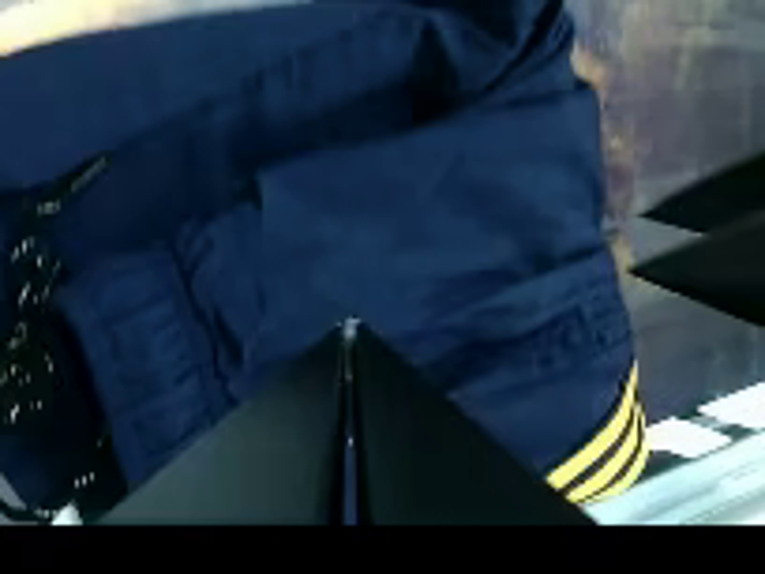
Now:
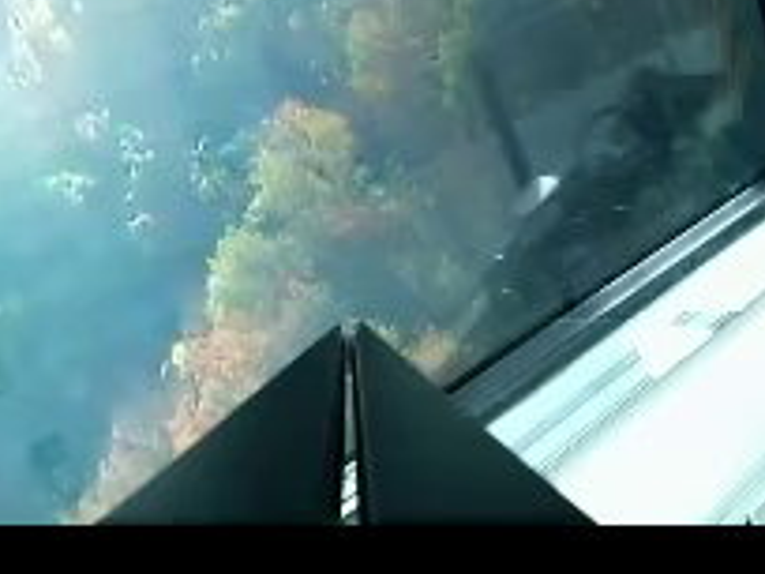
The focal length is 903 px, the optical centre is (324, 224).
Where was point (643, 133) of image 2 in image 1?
out of view
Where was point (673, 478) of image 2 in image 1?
out of view
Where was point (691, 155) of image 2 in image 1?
out of view
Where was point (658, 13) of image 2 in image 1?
out of view
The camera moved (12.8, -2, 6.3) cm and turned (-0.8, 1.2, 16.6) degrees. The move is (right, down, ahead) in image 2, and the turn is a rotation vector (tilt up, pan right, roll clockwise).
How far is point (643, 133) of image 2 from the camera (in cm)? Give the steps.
In image 1: out of view, so can't triangulate
Estimated depth ≈ 50.5 cm
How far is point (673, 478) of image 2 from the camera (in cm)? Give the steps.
In image 1: out of view, so can't triangulate
Estimated depth ≈ 50.9 cm
